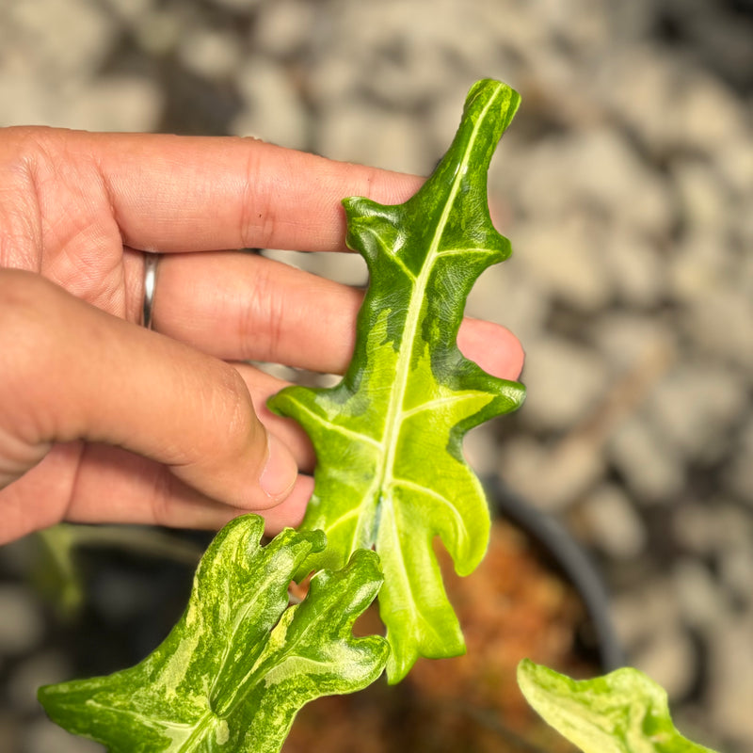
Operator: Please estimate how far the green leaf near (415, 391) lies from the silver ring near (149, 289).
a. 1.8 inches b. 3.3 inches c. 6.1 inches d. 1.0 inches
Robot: b.
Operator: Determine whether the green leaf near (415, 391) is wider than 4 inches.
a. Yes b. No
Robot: b.
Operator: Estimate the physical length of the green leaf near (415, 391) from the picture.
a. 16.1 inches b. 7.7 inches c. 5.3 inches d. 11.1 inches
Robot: c.
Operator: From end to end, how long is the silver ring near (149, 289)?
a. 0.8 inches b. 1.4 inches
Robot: a.
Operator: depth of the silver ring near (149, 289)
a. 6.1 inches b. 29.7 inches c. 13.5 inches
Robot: c.
